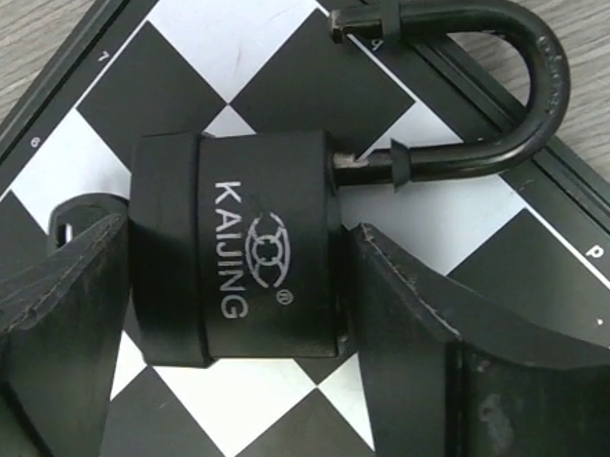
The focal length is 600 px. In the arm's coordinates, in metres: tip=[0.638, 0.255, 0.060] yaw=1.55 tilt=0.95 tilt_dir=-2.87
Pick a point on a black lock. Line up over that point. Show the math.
Black lock: pixel (236, 229)
Spot straight below the gripper: (237, 235)
Gap right in the picture ~ 0.005 m
Gap up in the picture ~ 0.003 m
Picture right, in the arm's axes = (cos(yaw), sin(yaw)) = (cos(1.55), sin(1.55)) = (0.021, 1.000)
Picture up, in the arm's axes = (-sin(yaw), cos(yaw)) = (-1.000, 0.021)
Move = gap right * picture right + gap up * picture up = 0.005 * (0.021, 1.000) + 0.003 * (-1.000, 0.021) = (-0.003, 0.005) m
New position = tip + move = (0.638, 0.255) + (-0.003, 0.005) = (0.635, 0.260) m
Distance to move = sqrt((-0.003)**2 + 0.005**2) = 0.006 m
Lined up to begin with (within 0.02 m)? 0.006 < 0.02, so yes
